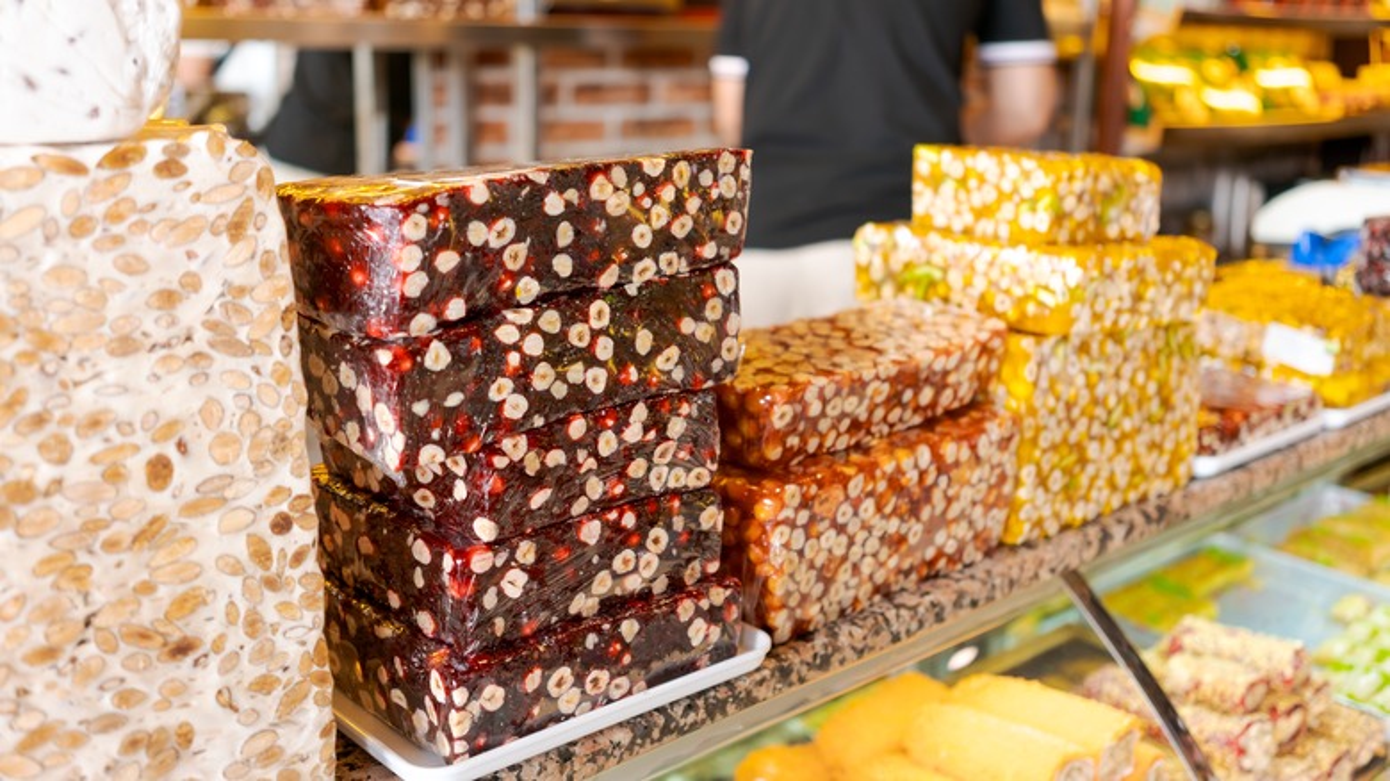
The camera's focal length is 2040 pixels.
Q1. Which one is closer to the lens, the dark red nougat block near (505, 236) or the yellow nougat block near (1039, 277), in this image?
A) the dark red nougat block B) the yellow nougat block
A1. A

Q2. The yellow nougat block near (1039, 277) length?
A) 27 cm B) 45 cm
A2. A

